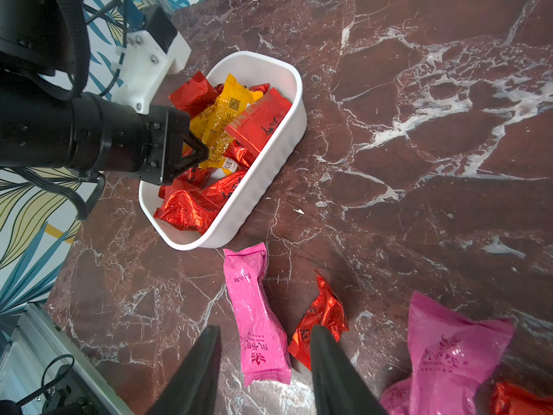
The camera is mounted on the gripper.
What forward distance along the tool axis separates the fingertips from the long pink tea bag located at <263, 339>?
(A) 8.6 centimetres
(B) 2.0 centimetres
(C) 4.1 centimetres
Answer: A
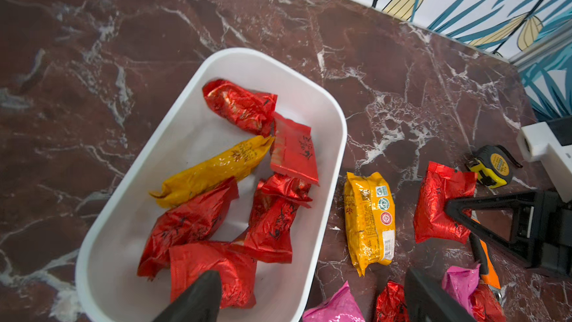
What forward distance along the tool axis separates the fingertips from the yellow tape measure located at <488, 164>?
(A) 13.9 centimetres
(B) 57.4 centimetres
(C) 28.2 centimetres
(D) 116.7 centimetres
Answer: C
